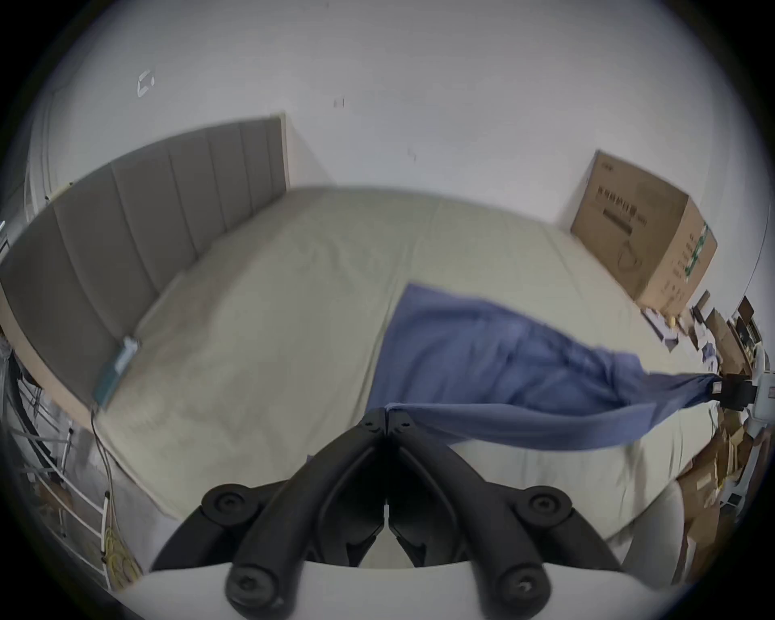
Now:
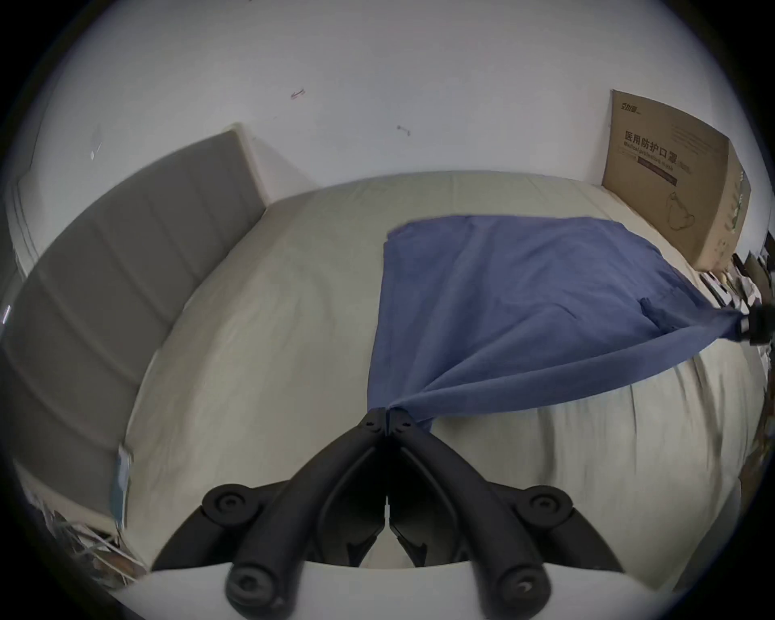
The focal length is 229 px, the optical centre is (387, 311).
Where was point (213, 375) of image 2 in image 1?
[242, 284]
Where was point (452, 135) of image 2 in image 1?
[448, 166]
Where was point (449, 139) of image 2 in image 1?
[445, 169]
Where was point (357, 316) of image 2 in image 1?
[350, 266]
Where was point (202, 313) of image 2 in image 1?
[232, 250]
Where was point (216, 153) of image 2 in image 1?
[263, 133]
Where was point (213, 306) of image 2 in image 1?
[242, 247]
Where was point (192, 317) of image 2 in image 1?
[222, 251]
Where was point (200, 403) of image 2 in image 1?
[228, 299]
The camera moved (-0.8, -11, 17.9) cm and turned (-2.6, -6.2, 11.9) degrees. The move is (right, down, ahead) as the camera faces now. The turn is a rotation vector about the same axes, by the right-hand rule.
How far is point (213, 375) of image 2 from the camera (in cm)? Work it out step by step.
In image 1: (242, 284)
Lens distortion: too large to triangulate
Depth by eye ≈ 26.6 cm
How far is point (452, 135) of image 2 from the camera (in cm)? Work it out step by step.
In image 1: (448, 166)
Lens distortion: too large to triangulate
Depth by eye ≈ 63.5 cm
